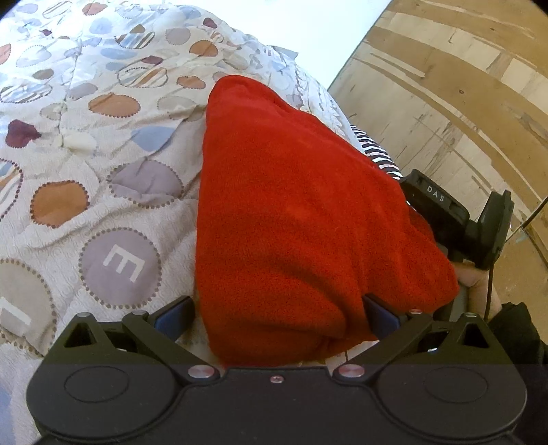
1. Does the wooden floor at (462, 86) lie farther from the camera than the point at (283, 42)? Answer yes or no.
no
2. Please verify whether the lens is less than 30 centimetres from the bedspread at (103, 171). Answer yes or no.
yes
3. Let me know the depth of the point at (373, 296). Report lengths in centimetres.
12.7 centimetres
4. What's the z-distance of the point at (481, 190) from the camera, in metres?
0.623 metres
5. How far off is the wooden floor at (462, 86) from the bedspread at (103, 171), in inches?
44.2 inches
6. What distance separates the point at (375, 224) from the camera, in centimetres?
15.1 centimetres
